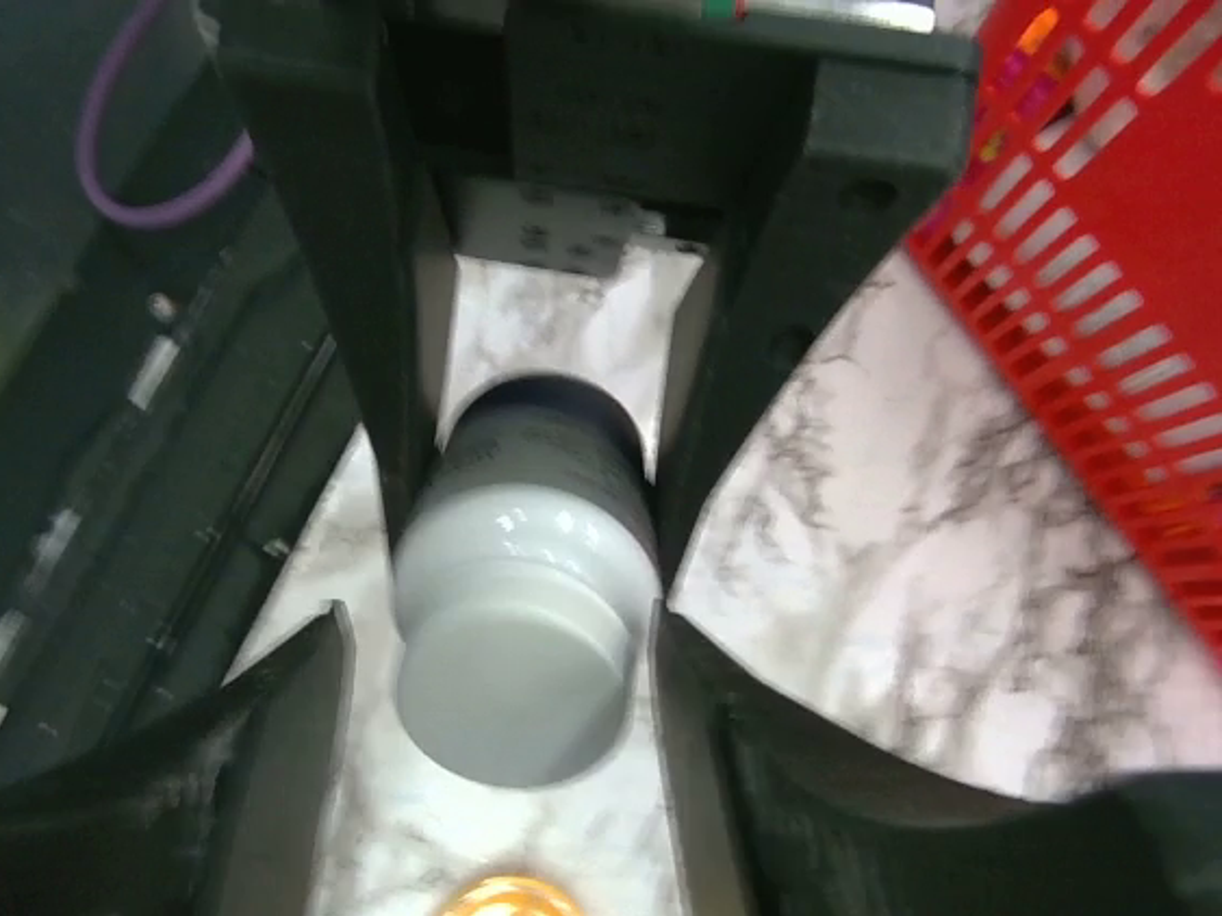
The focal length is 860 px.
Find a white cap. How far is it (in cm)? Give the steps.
Position in the image: (519, 663)
Edges: (405, 659), (629, 691)
Apparent span = sqrt((629 - 405)^2 + (691 - 659)^2) = 226 px
True span ≈ 3.6 cm
Depth = focal length * true span / apparent span = 860 * 3.6 / 226 = 13.7 cm
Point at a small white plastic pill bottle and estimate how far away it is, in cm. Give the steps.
Position in the image: (524, 563)
Edges: (393, 581), (658, 581)
Apparent span = 658 - 393 = 265 px
True span ≈ 4.8 cm
Depth = focal length * true span / apparent span = 860 * 4.8 / 265 = 15.6 cm
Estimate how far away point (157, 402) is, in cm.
40.7
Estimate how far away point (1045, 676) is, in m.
0.431
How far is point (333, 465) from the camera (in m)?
0.415
